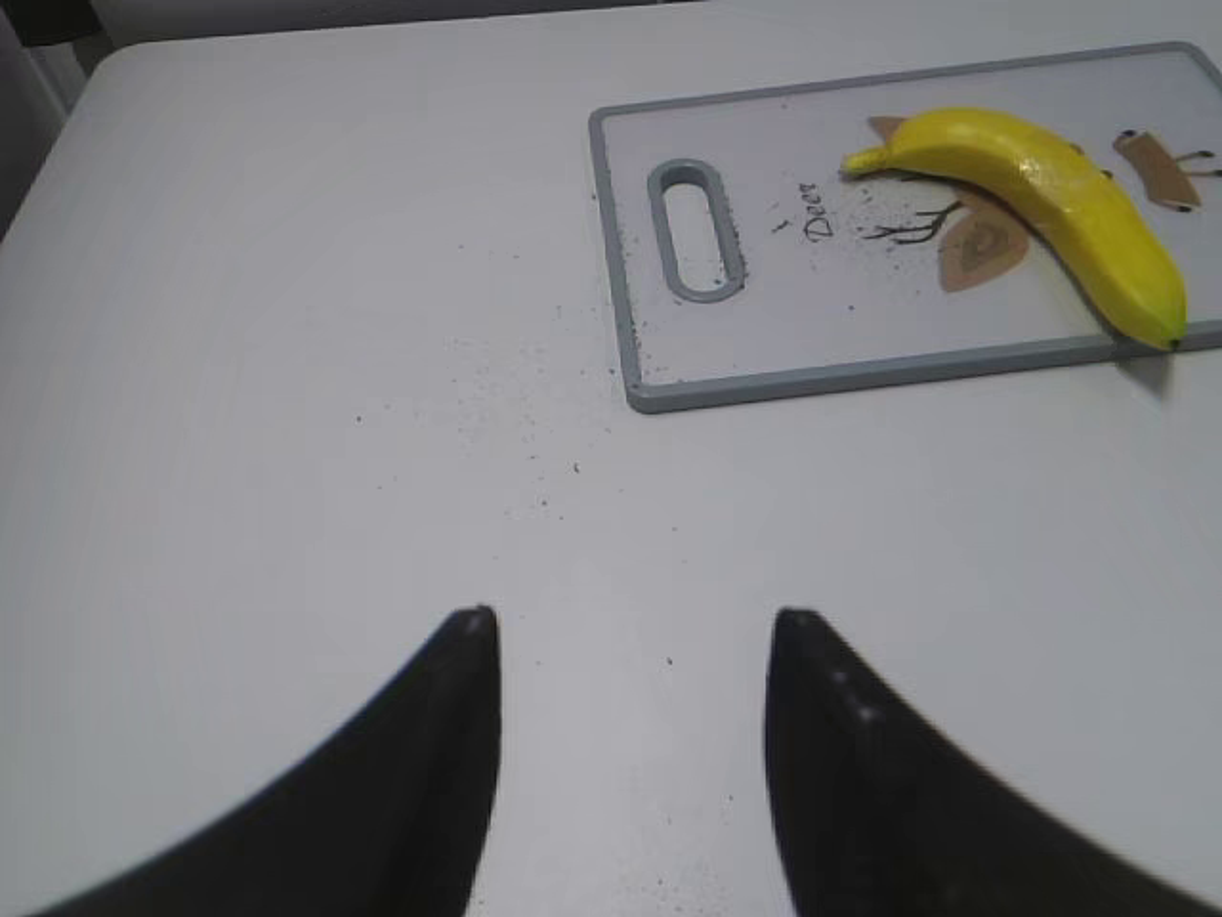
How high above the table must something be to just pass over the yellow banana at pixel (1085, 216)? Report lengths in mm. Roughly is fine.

Its top is 39 mm up.

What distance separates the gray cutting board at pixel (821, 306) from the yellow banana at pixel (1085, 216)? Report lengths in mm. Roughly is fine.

They're about 124 mm apart.

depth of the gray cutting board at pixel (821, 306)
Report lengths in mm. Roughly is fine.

It's roughly 452 mm from the lens.

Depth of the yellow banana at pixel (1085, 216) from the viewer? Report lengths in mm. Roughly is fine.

I'd estimate 435 mm.

